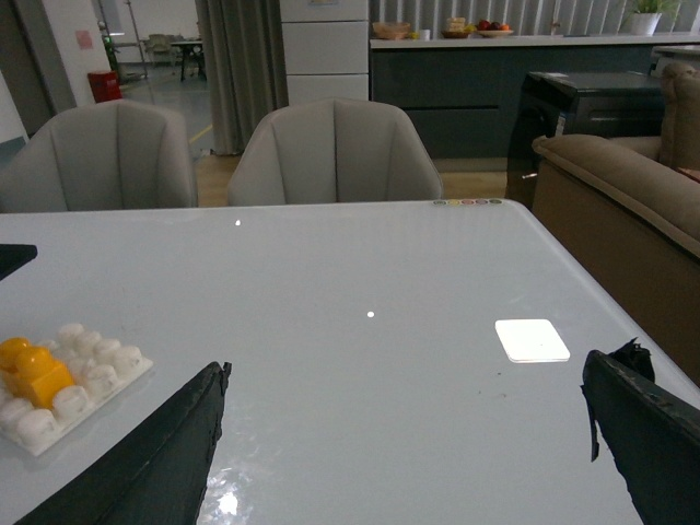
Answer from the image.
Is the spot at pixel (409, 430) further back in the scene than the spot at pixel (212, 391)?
yes
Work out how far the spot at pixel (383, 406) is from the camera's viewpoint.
43.2 cm
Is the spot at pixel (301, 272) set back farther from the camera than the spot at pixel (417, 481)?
yes
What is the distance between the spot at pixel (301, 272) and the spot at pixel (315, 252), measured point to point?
7.0 cm
